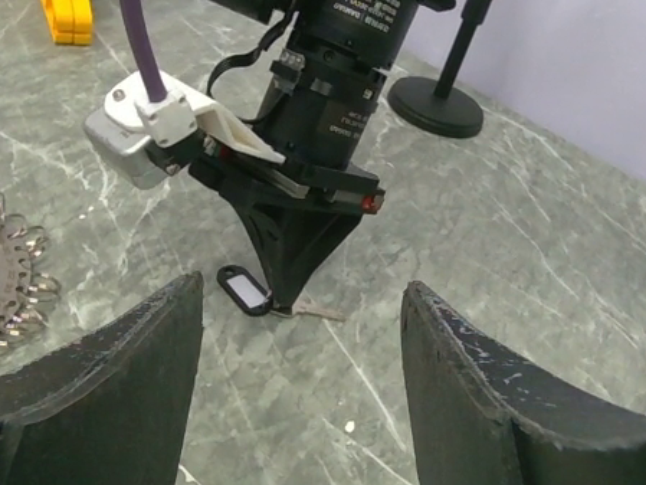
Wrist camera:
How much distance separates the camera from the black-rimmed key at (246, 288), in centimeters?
about 40.7 cm
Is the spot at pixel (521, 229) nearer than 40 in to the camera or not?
yes
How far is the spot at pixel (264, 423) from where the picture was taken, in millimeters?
about 340 mm
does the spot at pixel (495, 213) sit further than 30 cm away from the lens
yes
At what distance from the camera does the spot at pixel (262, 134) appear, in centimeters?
about 32.5 cm
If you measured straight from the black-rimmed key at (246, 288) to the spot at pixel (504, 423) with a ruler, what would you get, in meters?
about 0.346 m
